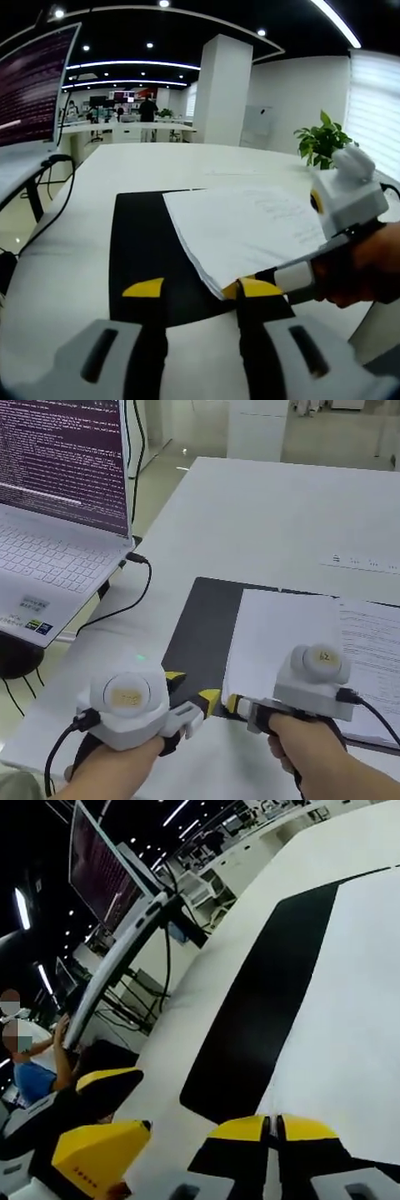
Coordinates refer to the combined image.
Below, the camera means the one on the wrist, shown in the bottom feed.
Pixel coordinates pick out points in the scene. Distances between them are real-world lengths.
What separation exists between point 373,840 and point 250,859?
88.65 inches

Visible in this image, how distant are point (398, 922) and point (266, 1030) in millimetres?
144

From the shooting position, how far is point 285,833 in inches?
90.47

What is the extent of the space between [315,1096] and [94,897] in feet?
1.884

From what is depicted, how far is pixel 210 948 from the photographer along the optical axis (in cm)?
42.0

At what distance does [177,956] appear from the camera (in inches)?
76.79

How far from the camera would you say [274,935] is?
27.4 cm

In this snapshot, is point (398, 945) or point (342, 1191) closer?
point (342, 1191)

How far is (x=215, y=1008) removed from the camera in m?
0.270

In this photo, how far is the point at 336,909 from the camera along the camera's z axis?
208mm

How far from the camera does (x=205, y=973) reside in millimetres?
360

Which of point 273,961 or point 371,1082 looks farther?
point 273,961

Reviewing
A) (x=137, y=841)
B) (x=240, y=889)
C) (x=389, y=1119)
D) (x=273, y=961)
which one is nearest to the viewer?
(x=389, y=1119)

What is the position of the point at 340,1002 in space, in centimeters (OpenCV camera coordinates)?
(9.3, 0.1, 13.8)

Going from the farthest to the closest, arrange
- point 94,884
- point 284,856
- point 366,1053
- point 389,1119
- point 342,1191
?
point 284,856
point 94,884
point 366,1053
point 389,1119
point 342,1191

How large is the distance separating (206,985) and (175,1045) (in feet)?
0.306

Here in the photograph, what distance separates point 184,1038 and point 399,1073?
236mm

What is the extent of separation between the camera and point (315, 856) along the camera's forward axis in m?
0.386

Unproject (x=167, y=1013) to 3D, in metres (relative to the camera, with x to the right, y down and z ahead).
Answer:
(-0.053, 0.021, 0.381)

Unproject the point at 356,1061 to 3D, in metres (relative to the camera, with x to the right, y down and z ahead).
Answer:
(0.084, 0.033, 0.103)

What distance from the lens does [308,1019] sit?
152mm

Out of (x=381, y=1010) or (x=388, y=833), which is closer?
(x=381, y=1010)

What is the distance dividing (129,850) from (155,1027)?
5.185 metres
